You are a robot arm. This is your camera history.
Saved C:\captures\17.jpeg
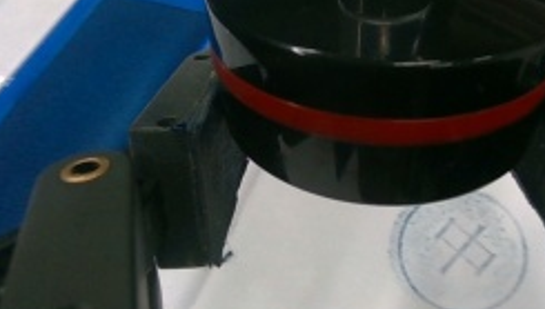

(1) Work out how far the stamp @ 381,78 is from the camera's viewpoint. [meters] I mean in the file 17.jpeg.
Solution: 0.051
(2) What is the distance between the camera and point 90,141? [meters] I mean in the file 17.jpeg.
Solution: 0.197
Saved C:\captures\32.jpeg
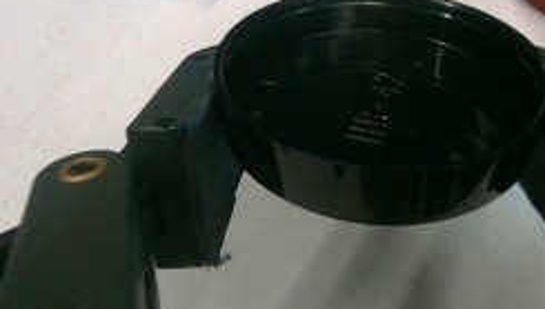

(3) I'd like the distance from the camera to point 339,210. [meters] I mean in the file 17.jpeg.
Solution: 0.167
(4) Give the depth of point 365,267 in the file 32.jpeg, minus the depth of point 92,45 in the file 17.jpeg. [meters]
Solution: -0.097
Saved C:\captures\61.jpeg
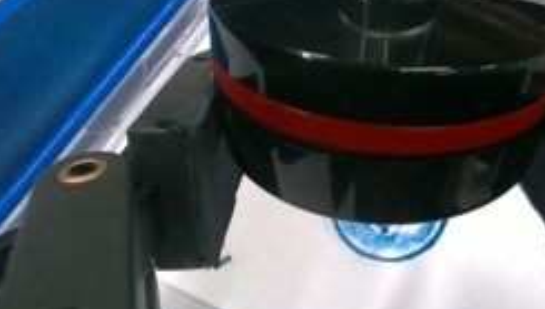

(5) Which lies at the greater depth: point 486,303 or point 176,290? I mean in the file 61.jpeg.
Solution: point 176,290
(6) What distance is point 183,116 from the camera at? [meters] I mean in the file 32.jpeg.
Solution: 0.065
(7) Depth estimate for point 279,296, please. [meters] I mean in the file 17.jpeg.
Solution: 0.161
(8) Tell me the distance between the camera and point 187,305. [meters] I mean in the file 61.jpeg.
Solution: 0.163
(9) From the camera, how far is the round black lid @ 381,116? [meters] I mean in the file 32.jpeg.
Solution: 0.086
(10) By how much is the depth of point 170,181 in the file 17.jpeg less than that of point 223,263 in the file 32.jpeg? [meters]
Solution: 0.070
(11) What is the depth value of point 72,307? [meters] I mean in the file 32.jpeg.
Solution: 0.044
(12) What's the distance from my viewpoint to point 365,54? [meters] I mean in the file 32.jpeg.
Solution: 0.089
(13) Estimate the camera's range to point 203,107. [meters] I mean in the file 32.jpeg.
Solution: 0.069
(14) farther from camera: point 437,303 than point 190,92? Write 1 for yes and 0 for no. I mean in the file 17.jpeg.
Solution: 1
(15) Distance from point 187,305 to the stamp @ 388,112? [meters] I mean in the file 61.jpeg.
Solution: 0.126
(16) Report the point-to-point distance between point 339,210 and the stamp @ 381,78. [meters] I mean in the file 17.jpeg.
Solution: 0.120
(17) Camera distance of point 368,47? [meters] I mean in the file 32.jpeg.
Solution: 0.089
